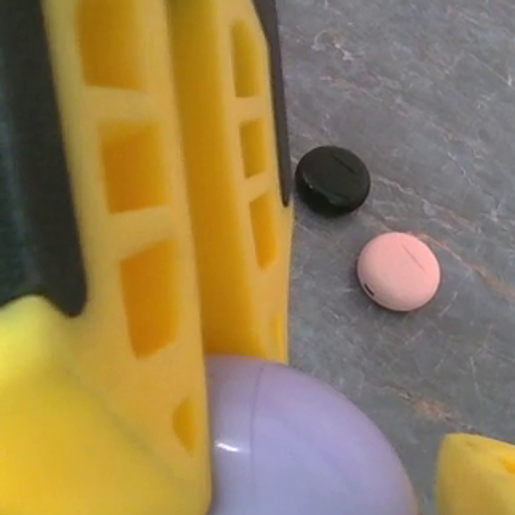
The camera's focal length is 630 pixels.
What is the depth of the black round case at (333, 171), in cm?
42.6
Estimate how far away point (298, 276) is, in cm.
37.6
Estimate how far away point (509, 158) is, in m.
0.459
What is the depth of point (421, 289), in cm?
36.4
